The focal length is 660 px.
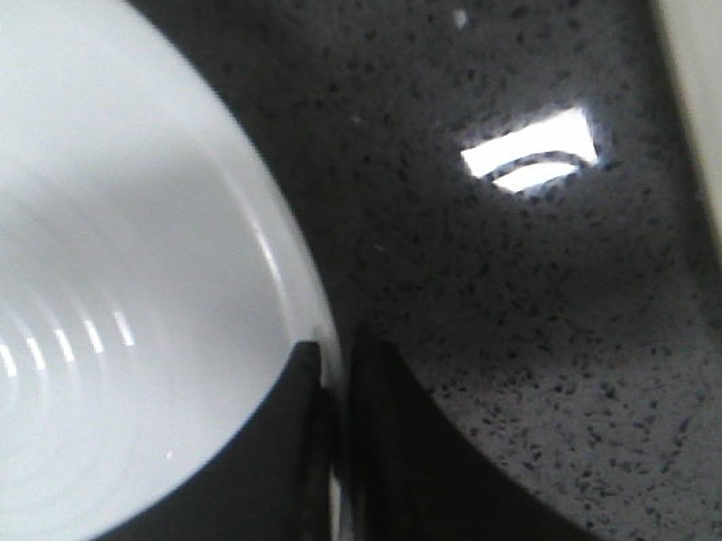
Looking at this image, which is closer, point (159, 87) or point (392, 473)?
point (392, 473)

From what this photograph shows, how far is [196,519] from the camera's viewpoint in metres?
0.066

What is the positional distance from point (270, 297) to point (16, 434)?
0.064 m

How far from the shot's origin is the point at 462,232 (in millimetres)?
132

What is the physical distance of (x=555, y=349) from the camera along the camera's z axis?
13.9 centimetres

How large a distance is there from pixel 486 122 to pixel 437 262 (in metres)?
0.029

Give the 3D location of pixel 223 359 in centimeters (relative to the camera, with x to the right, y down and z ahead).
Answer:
(-2.9, 1.9, 13.9)

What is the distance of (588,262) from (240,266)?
69 millimetres

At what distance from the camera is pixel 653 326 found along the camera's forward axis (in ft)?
0.448

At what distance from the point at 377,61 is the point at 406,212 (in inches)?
1.15

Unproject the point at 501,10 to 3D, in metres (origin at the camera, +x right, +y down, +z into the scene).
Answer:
(0.025, -0.046, 0.118)

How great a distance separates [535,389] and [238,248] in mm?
69

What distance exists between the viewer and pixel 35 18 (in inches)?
4.63

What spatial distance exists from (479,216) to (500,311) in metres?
0.021

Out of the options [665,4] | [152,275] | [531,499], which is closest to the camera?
[531,499]

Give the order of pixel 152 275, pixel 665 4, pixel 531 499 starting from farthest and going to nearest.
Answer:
pixel 152 275
pixel 665 4
pixel 531 499

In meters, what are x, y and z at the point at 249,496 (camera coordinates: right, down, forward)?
(-0.012, 0.024, 0.071)

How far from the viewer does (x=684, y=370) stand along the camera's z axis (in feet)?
0.458

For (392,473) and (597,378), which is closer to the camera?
(392,473)

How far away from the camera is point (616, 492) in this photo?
0.491ft

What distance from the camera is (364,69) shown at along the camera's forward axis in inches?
4.81

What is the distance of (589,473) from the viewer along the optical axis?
149 mm

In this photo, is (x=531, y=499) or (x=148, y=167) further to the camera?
(x=148, y=167)
